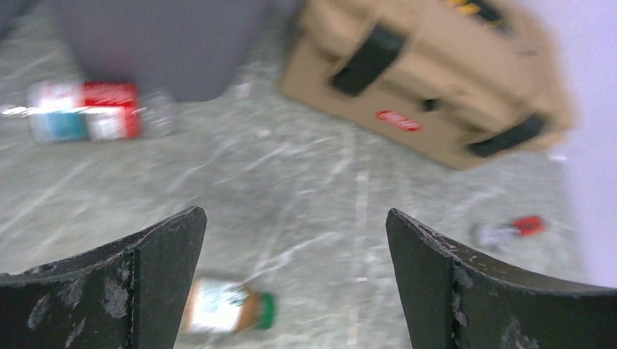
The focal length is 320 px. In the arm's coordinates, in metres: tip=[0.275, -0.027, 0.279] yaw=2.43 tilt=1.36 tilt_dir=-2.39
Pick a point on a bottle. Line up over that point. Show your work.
Bottle: at (95, 112)
Going straight down, the gripper lands at: (202, 278)
Error right in the picture ≈ -0.141 m
Error up in the picture ≈ 0.148 m
Picture right, in the arm's axes = (cos(yaw), sin(yaw)) = (cos(2.43), sin(2.43)) = (-0.757, 0.653)
Picture up, in the arm's axes = (-sin(yaw), cos(yaw)) = (-0.653, -0.757)
Move = error right · picture right + error up · picture up = -0.141 · (-0.757, 0.653) + 0.148 · (-0.653, -0.757) = (0.010, -0.204) m
Target = tip + move = (0.275, -0.027) + (0.010, -0.204) = (0.285, -0.231) m
Distance to move = √(0.010² + (-0.204)²) = 0.204 m
Already lined up (within 0.02 m)? 0.204 ≥ 0.02, so no
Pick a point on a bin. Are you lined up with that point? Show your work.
Bin: at (431, 69)
Going straight down, the gripper lands at: (202, 278)
Error right in the picture ≈ 0.211 m
Error up in the picture ≈ 0.244 m
Picture right, in the arm's axes = (cos(yaw), sin(yaw)) = (cos(2.43), sin(2.43)) = (-0.757, 0.653)
Picture up, in the arm's axes = (-sin(yaw), cos(yaw)) = (-0.653, -0.757)
Move = error right · picture right + error up · picture up = 0.211 · (-0.757, 0.653) + 0.244 · (-0.653, -0.757) = (-0.319, -0.047) m
Target = tip + move = (0.275, -0.027) + (-0.319, -0.047) = (-0.044, -0.074) m
Distance to move = √((-0.319)² + (-0.047)²) = 0.322 m
Lined up (within 0.02 m)? 0.322 ≥ 0.02, so no
